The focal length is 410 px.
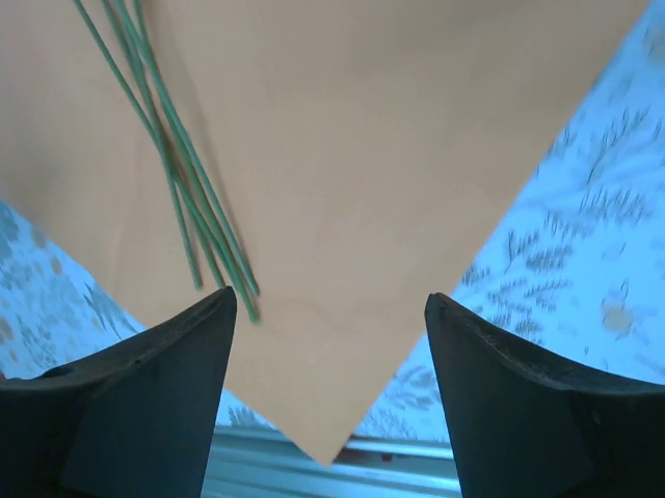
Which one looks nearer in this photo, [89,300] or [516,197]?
[516,197]

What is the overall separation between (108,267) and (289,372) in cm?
22.8

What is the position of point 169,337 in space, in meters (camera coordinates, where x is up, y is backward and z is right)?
(-0.022, -0.097, -0.039)

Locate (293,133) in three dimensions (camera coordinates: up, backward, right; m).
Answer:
(0.075, -0.269, -0.027)

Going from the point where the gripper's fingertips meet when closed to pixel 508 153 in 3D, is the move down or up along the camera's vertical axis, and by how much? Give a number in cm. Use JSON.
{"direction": "up", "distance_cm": 6.9}

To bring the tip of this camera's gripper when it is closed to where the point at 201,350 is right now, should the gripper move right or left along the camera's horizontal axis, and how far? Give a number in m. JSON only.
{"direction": "left", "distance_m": 0.035}

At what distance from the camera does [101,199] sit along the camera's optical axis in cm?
38.9

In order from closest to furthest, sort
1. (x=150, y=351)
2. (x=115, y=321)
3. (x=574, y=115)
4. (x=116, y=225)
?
(x=150, y=351)
(x=574, y=115)
(x=116, y=225)
(x=115, y=321)

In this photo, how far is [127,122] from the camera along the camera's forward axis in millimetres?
337

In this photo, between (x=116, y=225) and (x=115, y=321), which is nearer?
(x=116, y=225)

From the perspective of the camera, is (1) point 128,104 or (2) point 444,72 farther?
(1) point 128,104

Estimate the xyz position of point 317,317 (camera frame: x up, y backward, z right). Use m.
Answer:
(-0.054, -0.312, -0.013)

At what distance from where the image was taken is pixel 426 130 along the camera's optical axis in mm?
228

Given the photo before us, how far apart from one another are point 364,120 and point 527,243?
4.58 inches

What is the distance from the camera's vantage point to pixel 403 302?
272 mm

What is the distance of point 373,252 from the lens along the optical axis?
270 mm

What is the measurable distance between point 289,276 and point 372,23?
17.9 centimetres

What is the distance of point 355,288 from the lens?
11.28 inches

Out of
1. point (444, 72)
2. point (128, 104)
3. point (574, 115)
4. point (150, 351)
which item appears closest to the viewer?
point (150, 351)

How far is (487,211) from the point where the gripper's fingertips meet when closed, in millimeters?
124

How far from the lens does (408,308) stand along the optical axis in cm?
27.2

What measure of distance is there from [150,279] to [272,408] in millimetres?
170

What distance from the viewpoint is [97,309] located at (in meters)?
0.46

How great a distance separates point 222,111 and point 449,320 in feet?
0.77

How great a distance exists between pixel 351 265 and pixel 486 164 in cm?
10.9

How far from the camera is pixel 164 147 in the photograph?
1.064ft

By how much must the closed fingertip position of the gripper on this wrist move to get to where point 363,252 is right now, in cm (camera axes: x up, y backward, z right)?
(1.6, -12.5, 2.1)
